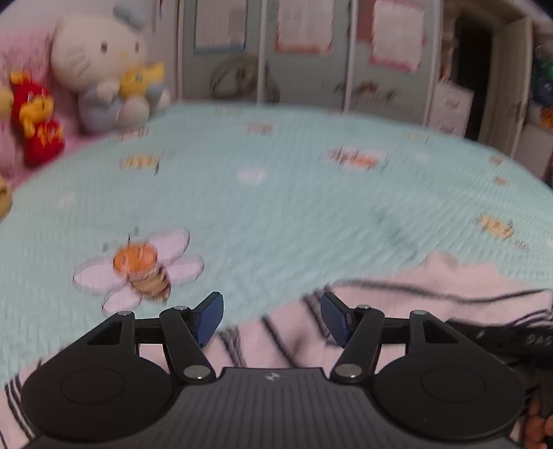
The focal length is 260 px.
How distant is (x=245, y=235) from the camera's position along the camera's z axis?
0.31 metres

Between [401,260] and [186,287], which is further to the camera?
[401,260]

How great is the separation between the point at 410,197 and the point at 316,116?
2.224ft

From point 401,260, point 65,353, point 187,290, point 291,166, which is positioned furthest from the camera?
point 291,166

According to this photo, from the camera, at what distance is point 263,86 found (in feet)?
5.92

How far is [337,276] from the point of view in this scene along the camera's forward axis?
258 mm

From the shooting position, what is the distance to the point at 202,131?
705 mm

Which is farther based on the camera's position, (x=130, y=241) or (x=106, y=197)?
(x=106, y=197)

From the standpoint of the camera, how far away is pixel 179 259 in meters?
0.27

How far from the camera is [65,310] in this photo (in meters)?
0.19

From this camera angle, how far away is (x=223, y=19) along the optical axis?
57.90 inches

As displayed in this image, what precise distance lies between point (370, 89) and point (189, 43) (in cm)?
151.1

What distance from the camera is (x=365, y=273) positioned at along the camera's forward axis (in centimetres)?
26.3

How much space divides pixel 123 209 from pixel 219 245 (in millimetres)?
181

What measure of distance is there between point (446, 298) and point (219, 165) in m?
0.44

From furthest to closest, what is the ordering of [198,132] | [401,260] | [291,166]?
1. [198,132]
2. [291,166]
3. [401,260]

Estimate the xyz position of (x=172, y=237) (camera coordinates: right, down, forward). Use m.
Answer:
(-0.121, 0.003, 0.298)

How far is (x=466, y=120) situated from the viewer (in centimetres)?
169.0

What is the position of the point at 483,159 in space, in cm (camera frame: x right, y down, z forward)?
(94.6, -33.6, 82.8)

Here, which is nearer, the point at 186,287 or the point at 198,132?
the point at 186,287

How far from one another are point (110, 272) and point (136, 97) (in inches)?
32.39

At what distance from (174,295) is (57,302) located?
13.7 centimetres

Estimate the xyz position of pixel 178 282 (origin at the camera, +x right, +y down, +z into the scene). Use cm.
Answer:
(-9.3, 4.7, 24.1)
